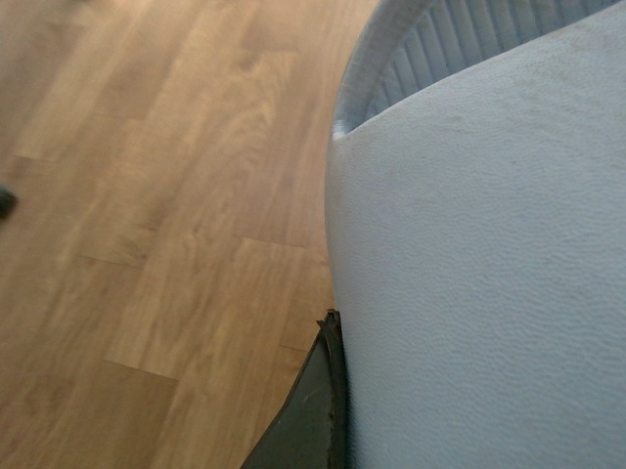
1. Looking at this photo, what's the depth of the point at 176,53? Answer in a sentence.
Looking through the camera, the point at 176,53 is about 28.0 inches away.
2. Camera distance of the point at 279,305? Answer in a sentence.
From where the picture was taken, the point at 279,305 is about 19.1 inches away.
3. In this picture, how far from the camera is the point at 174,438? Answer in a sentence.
Looking through the camera, the point at 174,438 is about 17.6 inches away.
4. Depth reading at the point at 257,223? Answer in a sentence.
The point at 257,223 appears at a camera distance of 21.1 inches.
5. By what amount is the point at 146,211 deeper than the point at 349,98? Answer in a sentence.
Compared with the point at 349,98, the point at 146,211 is farther from the lens by 19.1 inches.
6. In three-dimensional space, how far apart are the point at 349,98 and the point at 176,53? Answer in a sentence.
The Euclidean distance from the point at 349,98 to the point at 176,53 measures 29.0 inches.
